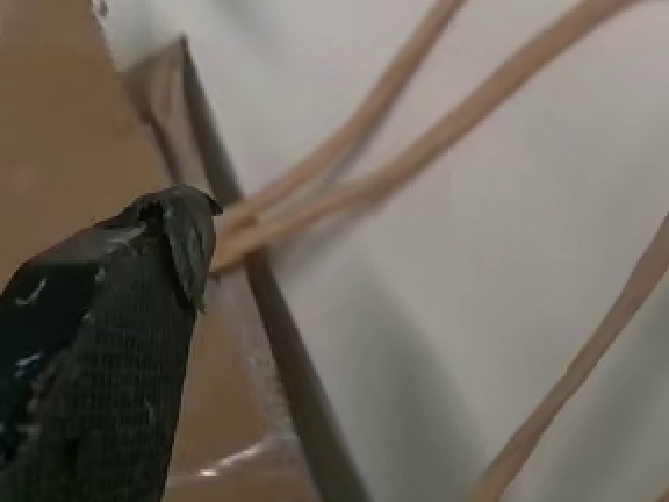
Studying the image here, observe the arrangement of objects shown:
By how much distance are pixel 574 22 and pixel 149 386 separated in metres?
0.084

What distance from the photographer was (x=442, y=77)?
14.7cm

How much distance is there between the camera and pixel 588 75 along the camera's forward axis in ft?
0.424

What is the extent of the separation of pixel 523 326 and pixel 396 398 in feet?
0.077

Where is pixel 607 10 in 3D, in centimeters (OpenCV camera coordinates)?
(4.0, -3.5, 12.9)

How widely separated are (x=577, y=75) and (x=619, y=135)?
0.013 meters

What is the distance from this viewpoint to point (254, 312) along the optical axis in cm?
14.8

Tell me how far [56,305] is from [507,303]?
0.235 ft

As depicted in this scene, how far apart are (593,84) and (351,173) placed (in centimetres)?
4.5

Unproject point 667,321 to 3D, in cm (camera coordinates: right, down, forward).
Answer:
(4.2, 0.9, 11.4)

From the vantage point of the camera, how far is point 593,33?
13.0 cm

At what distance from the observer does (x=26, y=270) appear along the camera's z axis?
0.272 ft

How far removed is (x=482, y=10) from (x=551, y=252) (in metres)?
0.044

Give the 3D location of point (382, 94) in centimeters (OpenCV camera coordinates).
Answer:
(0.8, -2.6, 15.3)

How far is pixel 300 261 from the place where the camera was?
15.9 cm

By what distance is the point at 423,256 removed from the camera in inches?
5.61

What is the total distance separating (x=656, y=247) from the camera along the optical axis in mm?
117

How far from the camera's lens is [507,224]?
0.438 feet
